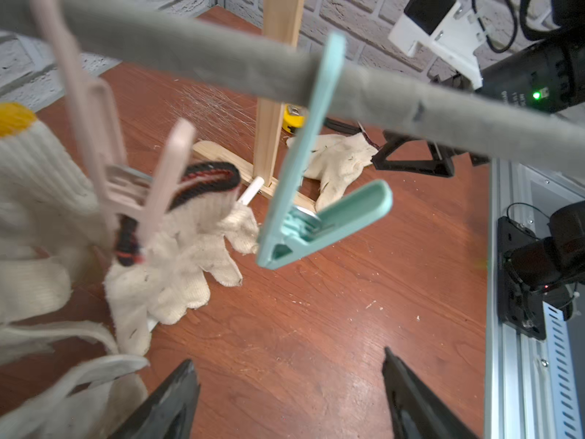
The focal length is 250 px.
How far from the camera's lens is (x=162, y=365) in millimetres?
251

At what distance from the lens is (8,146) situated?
0.114 metres

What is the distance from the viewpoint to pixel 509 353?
345 mm

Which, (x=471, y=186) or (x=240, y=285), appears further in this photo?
(x=471, y=186)

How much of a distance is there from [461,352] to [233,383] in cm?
30.4

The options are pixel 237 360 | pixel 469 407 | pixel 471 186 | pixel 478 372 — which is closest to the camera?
pixel 237 360

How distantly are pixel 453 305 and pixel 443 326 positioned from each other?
3.9 centimetres

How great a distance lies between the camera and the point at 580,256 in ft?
1.059

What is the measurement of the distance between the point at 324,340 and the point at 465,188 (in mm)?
409

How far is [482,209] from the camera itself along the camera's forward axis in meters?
0.471

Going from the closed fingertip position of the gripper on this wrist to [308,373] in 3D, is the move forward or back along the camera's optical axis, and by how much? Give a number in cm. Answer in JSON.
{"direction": "forward", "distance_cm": 18.4}

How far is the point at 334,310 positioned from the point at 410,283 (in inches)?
5.07

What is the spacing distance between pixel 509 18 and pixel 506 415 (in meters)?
0.581

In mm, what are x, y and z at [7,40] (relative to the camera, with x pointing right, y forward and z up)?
(-362, 320, 214)

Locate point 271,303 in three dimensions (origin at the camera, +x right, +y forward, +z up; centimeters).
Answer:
(-2.7, 30.3, -9.8)

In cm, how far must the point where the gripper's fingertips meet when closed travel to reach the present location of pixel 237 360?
20.6

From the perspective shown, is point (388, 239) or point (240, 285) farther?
point (388, 239)

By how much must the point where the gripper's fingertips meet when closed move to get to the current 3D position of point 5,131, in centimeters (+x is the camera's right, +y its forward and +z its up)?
(-13.2, 2.0, 9.1)

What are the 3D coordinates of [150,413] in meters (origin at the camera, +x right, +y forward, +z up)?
(-0.038, 0.065, -0.049)

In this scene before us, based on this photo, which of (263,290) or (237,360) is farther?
(263,290)

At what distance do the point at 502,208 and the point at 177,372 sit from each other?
60.6cm

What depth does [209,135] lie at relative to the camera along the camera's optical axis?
40.0 centimetres

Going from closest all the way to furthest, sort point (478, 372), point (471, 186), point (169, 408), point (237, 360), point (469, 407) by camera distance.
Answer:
point (169, 408) < point (237, 360) < point (469, 407) < point (478, 372) < point (471, 186)

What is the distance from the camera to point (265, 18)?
0.610ft

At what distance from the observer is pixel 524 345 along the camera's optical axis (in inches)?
13.97

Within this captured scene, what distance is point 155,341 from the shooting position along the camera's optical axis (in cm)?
25.9

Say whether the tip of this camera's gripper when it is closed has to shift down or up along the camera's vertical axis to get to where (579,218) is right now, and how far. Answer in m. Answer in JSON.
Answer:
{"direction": "up", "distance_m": 0.054}
